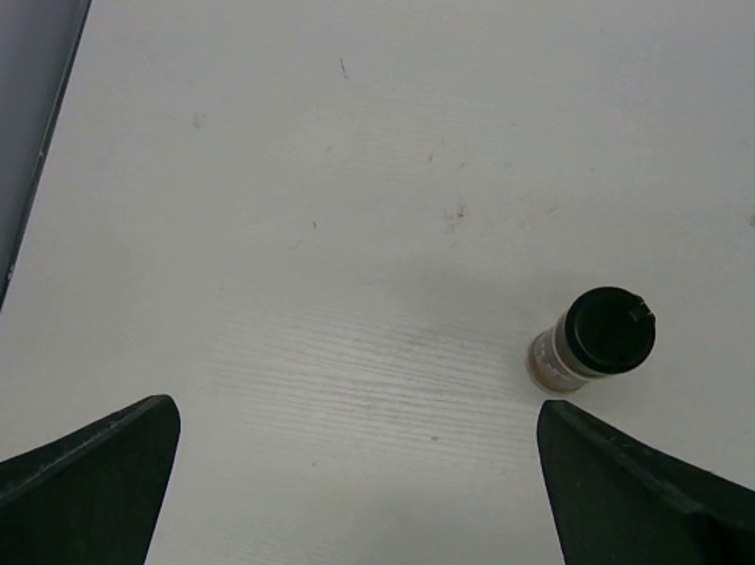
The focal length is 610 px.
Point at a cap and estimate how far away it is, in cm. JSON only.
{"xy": [609, 322], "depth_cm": 27.3}
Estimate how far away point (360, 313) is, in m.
0.387
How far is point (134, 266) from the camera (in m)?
0.401
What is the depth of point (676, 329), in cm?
37.5
